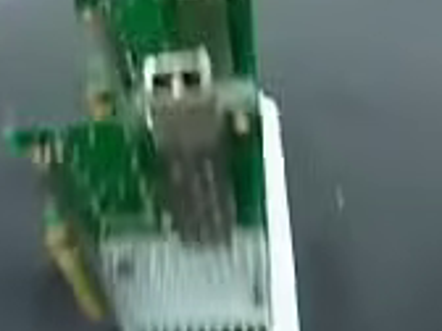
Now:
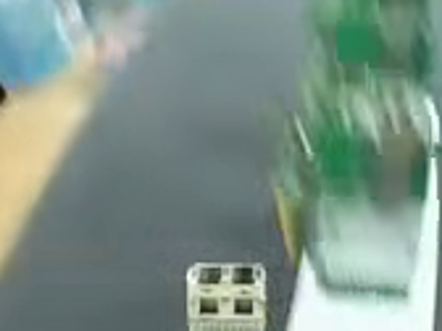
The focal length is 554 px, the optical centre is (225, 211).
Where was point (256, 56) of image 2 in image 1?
[62, 78]
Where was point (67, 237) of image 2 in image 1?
out of view
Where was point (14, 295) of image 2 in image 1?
out of view
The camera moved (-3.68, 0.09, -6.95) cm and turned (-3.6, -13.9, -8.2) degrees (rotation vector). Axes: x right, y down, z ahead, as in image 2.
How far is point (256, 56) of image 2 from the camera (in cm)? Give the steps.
Same point in image 1: (62, 78)
Lens distortion: too large to triangulate
Depth by eye ≈ 49.8 cm
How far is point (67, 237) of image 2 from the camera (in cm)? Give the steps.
Same point in image 1: out of view, so can't triangulate
Depth by eye ≈ 39.7 cm
